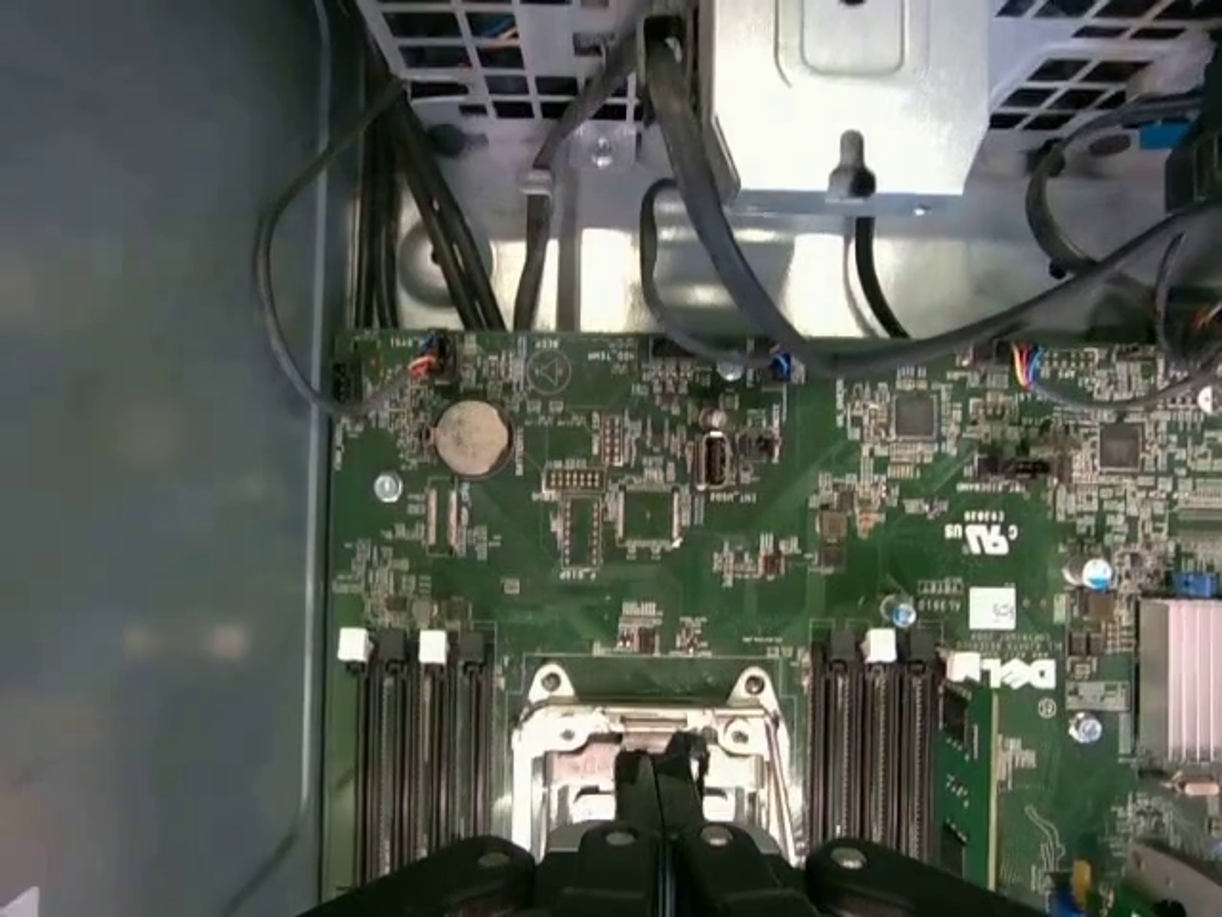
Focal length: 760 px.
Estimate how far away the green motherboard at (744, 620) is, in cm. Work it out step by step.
Real span ~ 22.8 cm
Endpoints: (329, 610), (1142, 631)
Span in pixels = sqrt((1142 - 329)**2 + (631 - 610)**2) = 813 px
Distance from the camera = focal length * real span / span in pixels = 760 * 22.8 / 813 = 21.3 cm
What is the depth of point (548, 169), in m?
0.223
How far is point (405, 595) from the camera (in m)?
0.210
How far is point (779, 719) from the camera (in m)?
0.208
